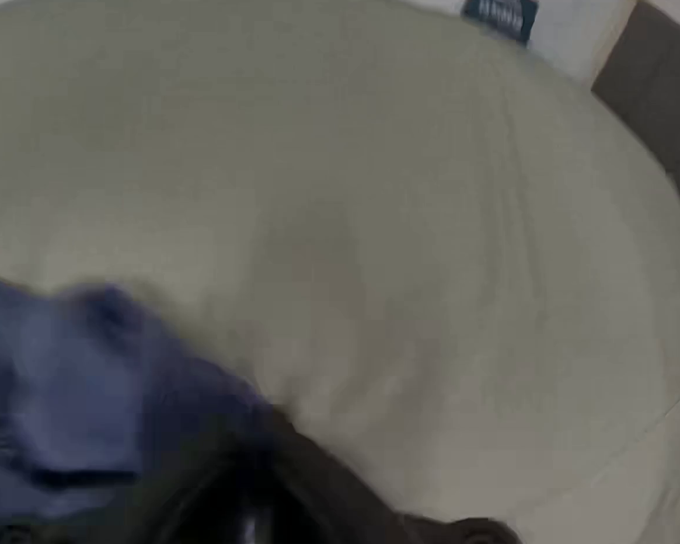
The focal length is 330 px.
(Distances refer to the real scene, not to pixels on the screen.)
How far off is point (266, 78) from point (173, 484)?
0.866ft

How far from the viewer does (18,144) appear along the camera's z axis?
0.461 ft

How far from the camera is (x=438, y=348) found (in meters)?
0.155

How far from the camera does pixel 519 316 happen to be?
17.8 cm

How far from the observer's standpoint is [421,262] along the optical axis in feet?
0.575

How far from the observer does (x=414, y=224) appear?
0.186 metres

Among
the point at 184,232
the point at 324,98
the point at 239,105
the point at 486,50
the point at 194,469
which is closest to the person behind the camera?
the point at 194,469

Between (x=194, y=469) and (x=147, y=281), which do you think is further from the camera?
(x=147, y=281)

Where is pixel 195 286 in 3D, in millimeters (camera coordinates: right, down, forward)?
(-63, 7, 136)

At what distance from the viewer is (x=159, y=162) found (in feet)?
0.532

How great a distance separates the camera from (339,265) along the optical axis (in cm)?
16.1

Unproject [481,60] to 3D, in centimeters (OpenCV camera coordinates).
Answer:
(21.8, -28.7, 38.9)

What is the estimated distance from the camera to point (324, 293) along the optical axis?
0.152m

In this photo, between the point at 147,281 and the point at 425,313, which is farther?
the point at 425,313

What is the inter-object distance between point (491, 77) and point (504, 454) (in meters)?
0.407

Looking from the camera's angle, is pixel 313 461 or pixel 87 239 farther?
pixel 87 239

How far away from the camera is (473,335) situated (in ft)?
0.536

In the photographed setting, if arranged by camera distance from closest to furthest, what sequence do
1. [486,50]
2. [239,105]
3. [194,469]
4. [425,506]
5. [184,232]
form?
1. [194,469]
2. [425,506]
3. [184,232]
4. [239,105]
5. [486,50]

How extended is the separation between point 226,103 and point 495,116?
25.4 centimetres

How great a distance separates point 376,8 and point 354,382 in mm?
533

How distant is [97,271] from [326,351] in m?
0.112

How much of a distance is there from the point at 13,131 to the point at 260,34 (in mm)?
250

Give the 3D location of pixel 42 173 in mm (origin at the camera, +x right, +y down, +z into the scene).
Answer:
(-175, -61, 137)
